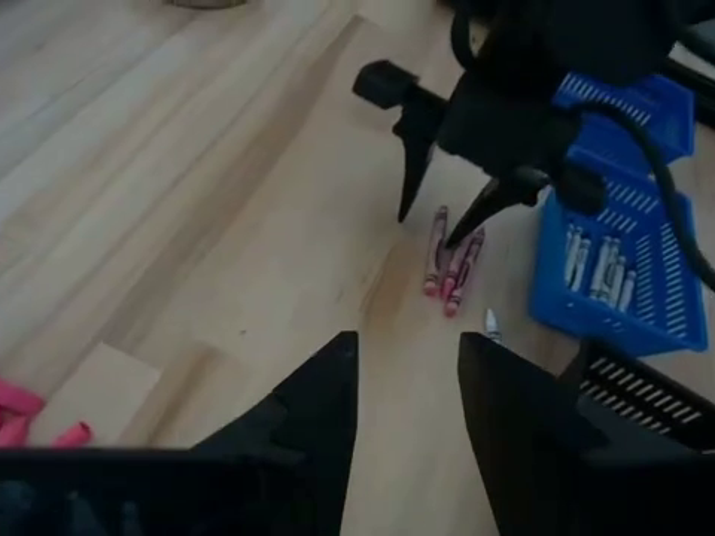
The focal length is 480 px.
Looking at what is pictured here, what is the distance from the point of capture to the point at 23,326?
277mm

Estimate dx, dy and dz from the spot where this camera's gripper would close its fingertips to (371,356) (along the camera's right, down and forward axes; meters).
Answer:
(-0.003, 0.038, 0.208)

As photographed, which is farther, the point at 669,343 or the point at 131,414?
the point at 669,343

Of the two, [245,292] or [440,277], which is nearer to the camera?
[245,292]

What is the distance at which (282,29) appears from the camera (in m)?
0.475

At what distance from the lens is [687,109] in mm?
474

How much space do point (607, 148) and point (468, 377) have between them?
451mm

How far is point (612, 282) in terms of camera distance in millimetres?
392

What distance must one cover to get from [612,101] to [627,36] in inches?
14.30

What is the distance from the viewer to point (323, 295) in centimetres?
33.2

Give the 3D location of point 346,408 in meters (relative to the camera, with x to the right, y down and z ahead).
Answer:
(-0.002, 0.024, 0.082)

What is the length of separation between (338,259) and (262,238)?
0.056m

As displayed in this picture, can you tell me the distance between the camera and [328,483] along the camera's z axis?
69 millimetres

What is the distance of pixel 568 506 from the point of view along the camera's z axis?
0.060 m

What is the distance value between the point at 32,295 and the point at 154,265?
69 mm

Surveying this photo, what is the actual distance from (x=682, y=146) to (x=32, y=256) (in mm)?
537

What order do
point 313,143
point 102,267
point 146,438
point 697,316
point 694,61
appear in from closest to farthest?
point 146,438
point 102,267
point 697,316
point 313,143
point 694,61

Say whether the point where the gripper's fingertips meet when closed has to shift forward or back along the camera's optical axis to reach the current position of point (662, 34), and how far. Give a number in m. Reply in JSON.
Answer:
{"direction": "forward", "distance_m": 0.098}

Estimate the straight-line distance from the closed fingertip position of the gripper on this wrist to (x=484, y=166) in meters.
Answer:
0.189

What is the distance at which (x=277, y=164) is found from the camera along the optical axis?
1.259 ft

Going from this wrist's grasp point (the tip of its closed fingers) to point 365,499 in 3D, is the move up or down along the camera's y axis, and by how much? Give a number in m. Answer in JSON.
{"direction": "down", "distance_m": 0.111}

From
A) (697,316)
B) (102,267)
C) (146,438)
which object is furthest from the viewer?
(697,316)

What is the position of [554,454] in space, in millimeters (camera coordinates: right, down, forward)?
(26, 25, 63)

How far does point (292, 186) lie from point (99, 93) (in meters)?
0.168

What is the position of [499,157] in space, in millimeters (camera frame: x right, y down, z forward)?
(78, -61, 264)

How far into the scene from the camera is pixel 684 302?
13.58 inches
